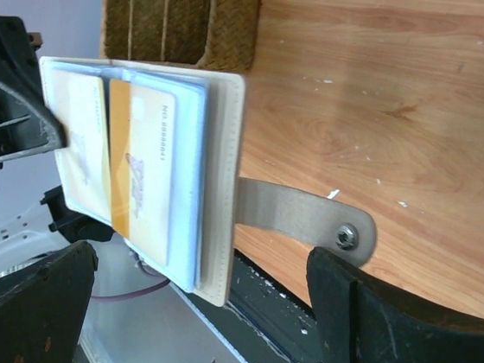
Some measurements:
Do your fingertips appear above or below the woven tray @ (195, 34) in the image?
below

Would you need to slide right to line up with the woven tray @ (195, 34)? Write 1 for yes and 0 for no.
0

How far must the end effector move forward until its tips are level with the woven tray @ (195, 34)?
approximately 34.9 centimeters

